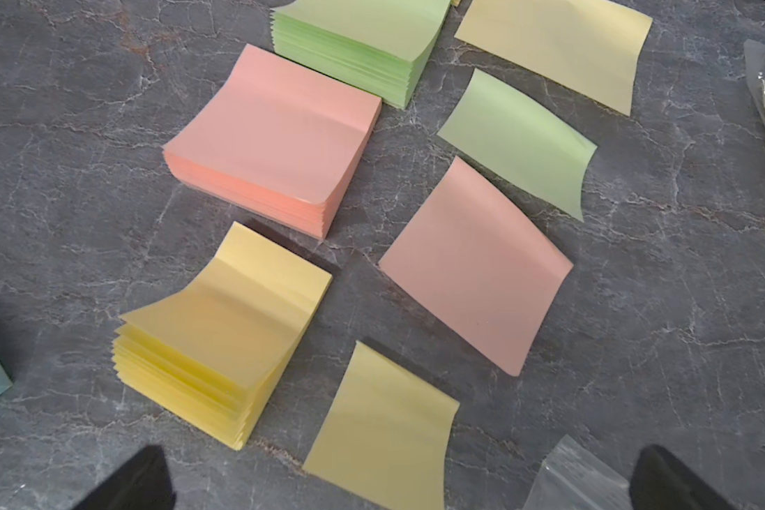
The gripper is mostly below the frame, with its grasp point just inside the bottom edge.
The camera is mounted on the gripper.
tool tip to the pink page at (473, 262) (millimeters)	138
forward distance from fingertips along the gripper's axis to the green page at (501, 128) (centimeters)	18.2
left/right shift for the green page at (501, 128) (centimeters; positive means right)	5.3
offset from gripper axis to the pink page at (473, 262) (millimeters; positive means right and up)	[34, -36]
